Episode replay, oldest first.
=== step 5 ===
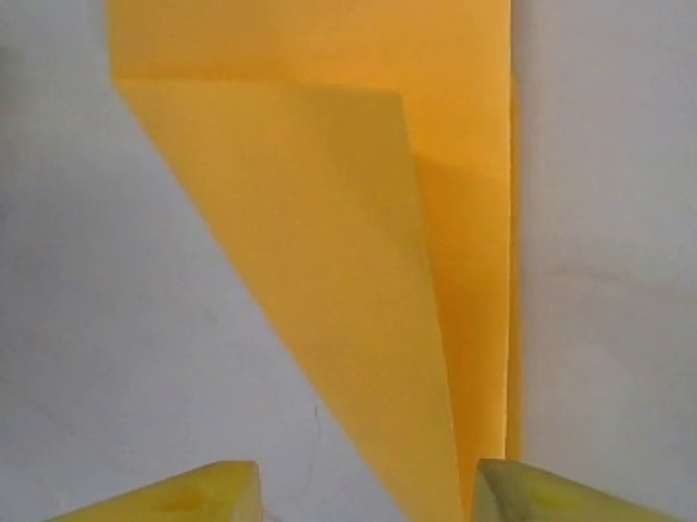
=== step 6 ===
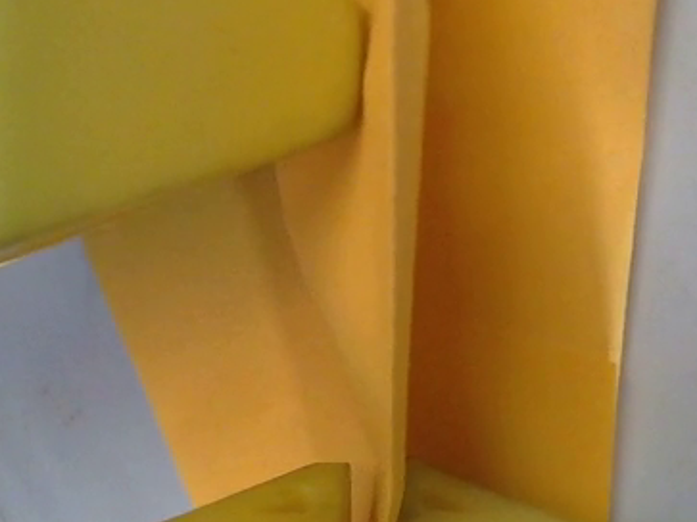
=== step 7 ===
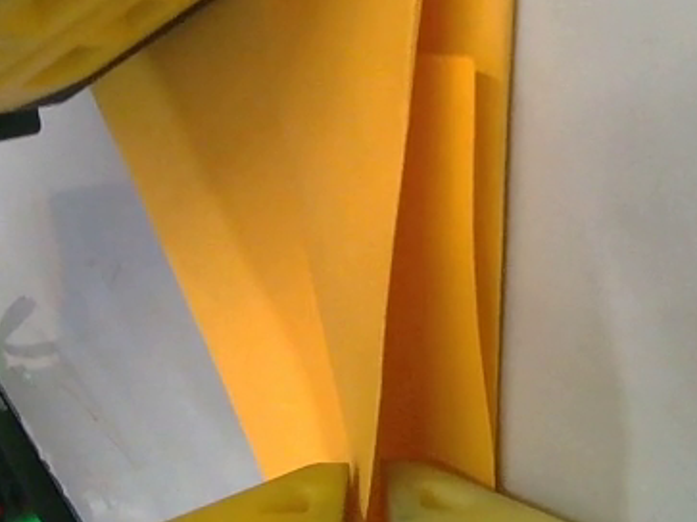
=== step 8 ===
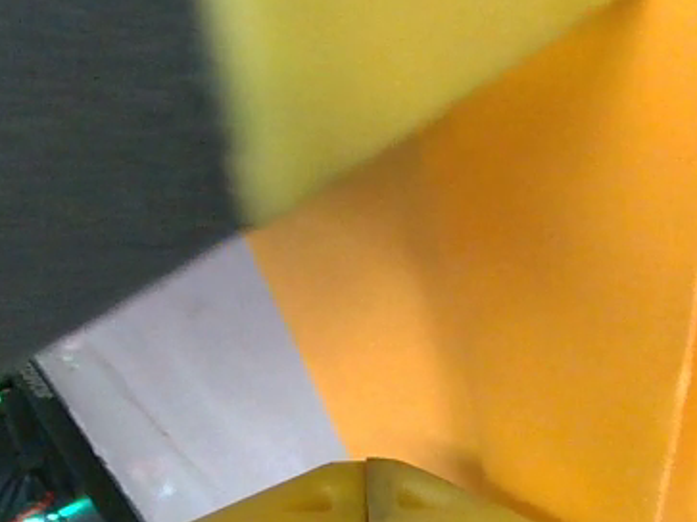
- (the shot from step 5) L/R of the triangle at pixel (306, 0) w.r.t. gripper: Left.
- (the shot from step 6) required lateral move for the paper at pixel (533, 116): Right.
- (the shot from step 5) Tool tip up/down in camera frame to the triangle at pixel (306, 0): Up.
